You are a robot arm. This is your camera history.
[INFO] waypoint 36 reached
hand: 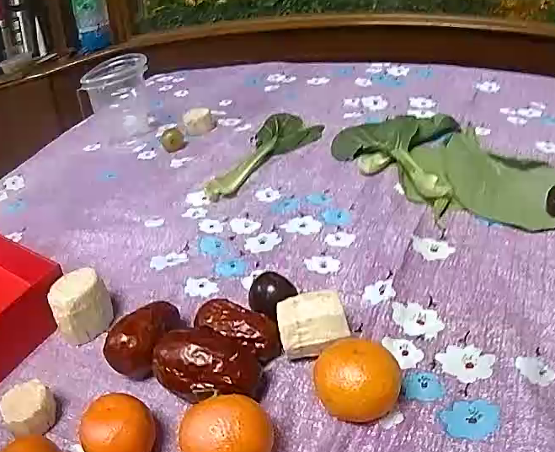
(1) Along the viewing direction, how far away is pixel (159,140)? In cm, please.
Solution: 54.0 centimetres.
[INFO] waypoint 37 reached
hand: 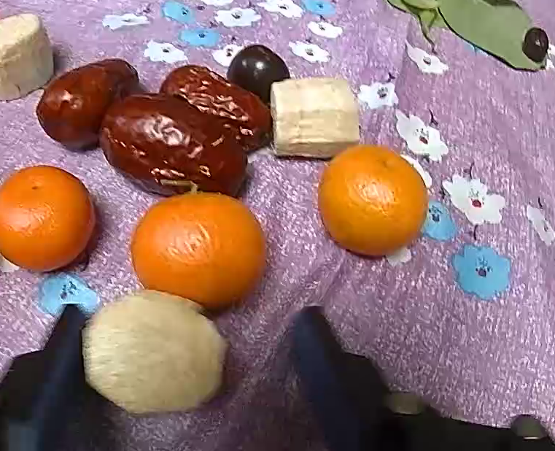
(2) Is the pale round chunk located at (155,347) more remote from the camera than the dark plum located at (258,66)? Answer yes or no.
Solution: No.
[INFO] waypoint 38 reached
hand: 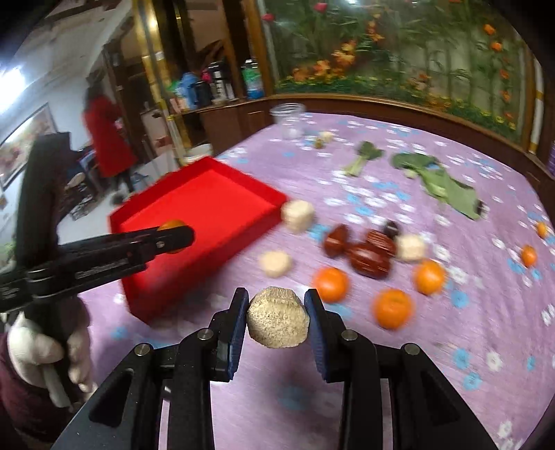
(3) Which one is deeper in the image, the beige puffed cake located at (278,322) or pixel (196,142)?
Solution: Pixel (196,142).
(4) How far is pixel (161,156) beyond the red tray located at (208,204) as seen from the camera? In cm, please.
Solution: 267.4 centimetres.
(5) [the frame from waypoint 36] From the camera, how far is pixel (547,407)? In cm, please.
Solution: 18.7 centimetres.
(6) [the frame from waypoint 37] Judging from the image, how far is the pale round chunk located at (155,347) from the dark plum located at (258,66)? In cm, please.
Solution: 12.1 centimetres.
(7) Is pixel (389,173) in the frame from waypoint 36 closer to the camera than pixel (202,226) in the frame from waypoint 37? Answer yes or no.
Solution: No.
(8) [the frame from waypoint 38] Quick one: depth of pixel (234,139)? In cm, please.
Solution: 152.6 centimetres.
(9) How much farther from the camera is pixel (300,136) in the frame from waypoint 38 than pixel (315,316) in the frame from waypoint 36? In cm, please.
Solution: 27.1 centimetres.
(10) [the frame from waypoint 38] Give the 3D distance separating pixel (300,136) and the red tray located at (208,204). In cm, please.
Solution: 32.1 centimetres.
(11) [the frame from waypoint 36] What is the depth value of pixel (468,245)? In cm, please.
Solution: 30.0 centimetres.
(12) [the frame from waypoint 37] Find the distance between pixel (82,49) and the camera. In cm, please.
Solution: 19.9 centimetres.
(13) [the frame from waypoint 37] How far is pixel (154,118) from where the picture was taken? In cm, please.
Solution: 13.9 centimetres.
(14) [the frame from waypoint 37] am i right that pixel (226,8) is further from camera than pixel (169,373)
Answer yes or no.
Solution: Yes.
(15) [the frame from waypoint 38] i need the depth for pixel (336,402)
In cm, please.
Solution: 12.6 centimetres.
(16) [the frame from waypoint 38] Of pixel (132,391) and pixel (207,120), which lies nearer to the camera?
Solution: Pixel (132,391).
